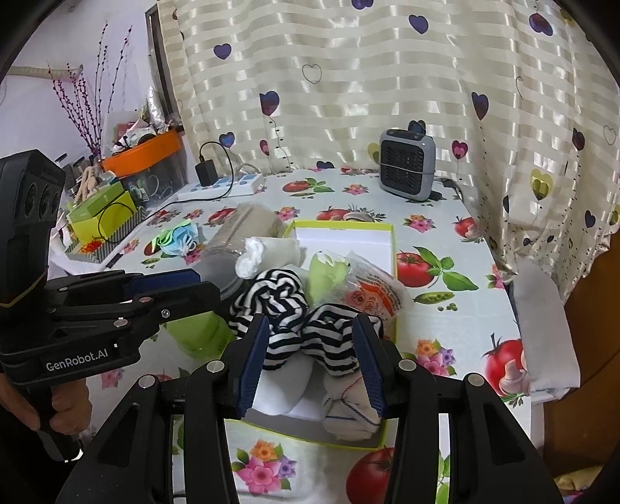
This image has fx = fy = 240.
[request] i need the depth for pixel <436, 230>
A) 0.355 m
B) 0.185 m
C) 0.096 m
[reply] A)
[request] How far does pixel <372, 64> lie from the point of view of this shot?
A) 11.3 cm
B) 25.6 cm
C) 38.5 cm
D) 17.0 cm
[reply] C)
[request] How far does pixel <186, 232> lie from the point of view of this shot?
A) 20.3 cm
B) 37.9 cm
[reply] B)
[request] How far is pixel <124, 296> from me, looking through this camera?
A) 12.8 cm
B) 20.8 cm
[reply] A)
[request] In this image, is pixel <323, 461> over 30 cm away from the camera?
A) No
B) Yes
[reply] A)
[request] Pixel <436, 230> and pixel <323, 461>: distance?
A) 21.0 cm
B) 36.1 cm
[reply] B)
